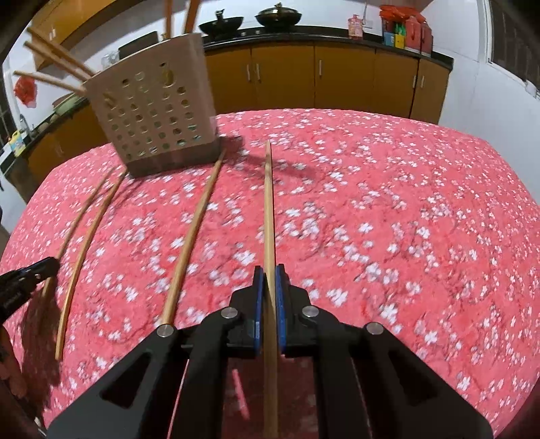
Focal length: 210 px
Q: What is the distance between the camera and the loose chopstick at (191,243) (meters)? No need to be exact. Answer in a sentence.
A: Measured from the camera, the loose chopstick at (191,243) is 0.15 m away.
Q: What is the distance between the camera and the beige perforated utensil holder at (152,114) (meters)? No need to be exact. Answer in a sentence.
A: Measured from the camera, the beige perforated utensil holder at (152,114) is 0.17 m away.
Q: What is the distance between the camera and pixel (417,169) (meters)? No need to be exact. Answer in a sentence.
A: Measured from the camera, pixel (417,169) is 0.20 m away.
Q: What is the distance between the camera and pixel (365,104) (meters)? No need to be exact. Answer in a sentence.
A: Measured from the camera, pixel (365,104) is 1.19 m away.
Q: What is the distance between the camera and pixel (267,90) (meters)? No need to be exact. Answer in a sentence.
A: Measured from the camera, pixel (267,90) is 1.13 m away.
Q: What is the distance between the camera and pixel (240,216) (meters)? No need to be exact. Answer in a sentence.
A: Measured from the camera, pixel (240,216) is 0.17 m away.
